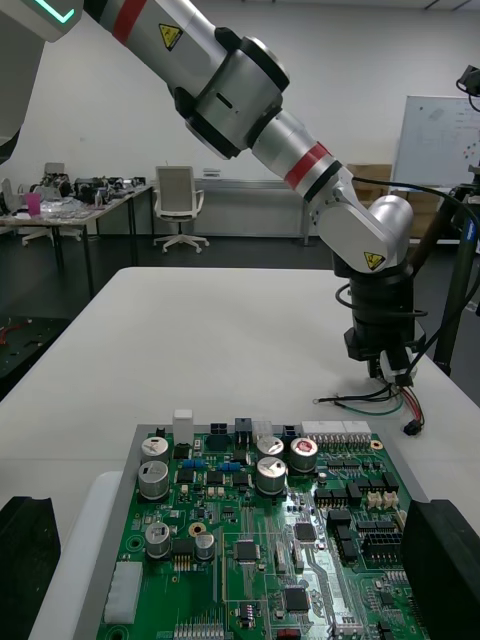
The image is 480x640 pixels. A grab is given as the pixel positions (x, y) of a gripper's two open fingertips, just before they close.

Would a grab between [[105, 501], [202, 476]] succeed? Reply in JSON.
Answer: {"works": true}

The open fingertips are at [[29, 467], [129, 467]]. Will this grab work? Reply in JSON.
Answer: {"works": false, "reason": "misses"}

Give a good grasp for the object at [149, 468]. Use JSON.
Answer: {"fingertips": [[121, 492], [187, 481]]}

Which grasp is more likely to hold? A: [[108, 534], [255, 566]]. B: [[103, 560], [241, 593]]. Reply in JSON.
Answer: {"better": "A", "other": "slips"}

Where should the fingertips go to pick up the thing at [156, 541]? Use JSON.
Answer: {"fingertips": [[117, 524], [248, 574]]}

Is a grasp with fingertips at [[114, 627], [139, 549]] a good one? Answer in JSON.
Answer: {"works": false, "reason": "blocked"}

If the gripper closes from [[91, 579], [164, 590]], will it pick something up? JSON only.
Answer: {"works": true}

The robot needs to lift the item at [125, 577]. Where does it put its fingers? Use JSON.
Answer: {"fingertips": [[87, 592], [162, 596]]}

